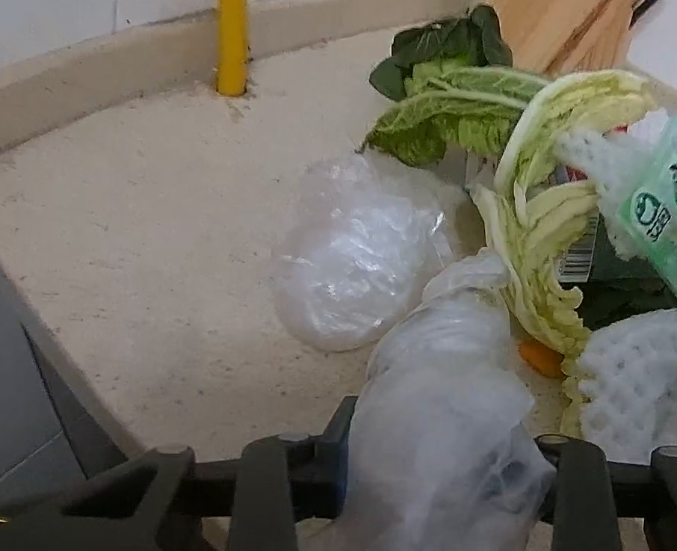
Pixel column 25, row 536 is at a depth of 2.6 inches.
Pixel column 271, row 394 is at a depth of 8.0 inches.
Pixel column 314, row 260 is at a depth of 8.3 inches.
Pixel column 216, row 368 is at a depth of 8.1 inches.
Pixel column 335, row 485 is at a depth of 3.8 inches.
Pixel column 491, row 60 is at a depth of 13.8 inches.
